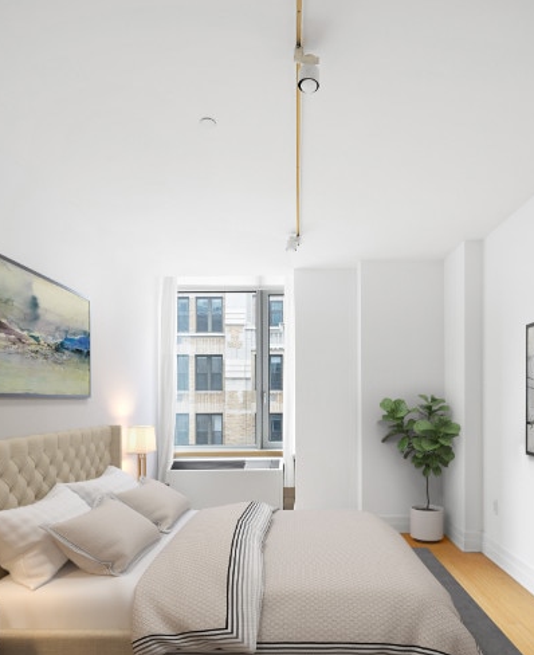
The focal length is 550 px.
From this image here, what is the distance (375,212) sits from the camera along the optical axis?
4.15 m

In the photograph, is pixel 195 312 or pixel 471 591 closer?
pixel 471 591

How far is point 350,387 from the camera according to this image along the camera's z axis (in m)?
5.57

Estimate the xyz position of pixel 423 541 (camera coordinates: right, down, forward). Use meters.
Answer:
(1.41, 1.93, 4.70)

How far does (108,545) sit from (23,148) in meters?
2.16

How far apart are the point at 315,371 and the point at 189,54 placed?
366 centimetres

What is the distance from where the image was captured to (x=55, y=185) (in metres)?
3.71

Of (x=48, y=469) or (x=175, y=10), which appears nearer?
(x=175, y=10)

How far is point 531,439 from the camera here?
11.6 ft

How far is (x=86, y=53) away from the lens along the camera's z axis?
7.78 ft

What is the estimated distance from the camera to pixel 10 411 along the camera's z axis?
10.0 ft

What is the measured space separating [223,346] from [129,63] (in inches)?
171

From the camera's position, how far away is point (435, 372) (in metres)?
5.29

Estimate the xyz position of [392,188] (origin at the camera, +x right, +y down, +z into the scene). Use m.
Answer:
(0.82, -0.88, 3.70)

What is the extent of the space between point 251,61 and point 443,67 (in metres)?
0.78

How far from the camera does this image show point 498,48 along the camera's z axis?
2.26m

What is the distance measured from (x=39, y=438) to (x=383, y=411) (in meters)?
3.25

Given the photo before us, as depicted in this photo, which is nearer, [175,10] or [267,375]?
[175,10]

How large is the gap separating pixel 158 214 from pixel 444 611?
333 centimetres

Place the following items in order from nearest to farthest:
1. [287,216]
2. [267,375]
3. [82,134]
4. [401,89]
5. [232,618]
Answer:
1. [232,618]
2. [401,89]
3. [82,134]
4. [287,216]
5. [267,375]

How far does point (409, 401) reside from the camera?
5270mm

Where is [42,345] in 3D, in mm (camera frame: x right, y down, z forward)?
(-1339, 127, 3391)

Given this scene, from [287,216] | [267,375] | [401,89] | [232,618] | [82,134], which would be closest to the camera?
[232,618]
